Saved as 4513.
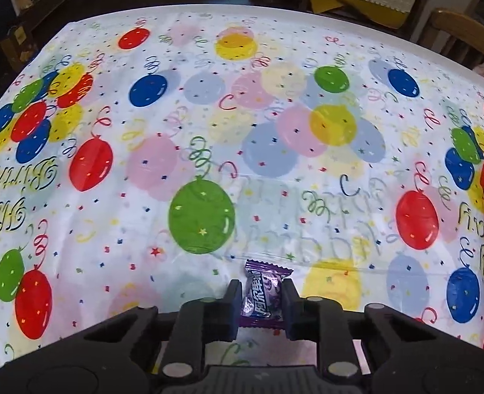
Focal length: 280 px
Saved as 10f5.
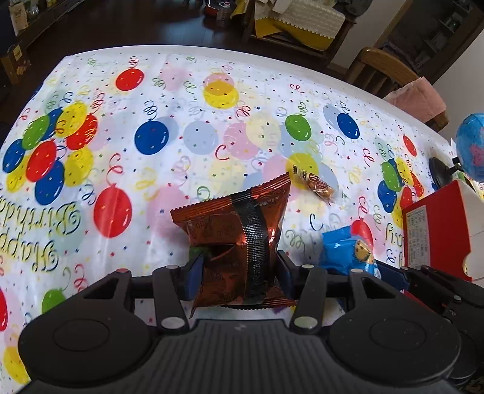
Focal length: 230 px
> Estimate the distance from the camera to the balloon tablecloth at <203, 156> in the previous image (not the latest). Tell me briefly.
Somewhere near 20.5cm.
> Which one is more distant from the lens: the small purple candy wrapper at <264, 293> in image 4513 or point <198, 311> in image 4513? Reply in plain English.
The small purple candy wrapper at <264, 293> in image 4513, by depth.
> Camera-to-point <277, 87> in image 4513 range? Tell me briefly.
Around 24.3cm.
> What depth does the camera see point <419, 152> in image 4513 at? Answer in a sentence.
I'd say 21.8cm.
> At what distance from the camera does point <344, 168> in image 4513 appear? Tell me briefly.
Around 20.6cm.
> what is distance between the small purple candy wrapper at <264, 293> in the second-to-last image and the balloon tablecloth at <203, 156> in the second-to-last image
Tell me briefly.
About 10.6cm.
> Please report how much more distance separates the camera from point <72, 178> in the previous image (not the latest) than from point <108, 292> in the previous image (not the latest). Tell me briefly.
Something like 3.6cm.
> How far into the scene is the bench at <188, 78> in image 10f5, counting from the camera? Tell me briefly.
25.8cm.
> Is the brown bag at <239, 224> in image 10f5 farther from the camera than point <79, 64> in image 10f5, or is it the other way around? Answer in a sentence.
Point <79, 64> in image 10f5 is further away.
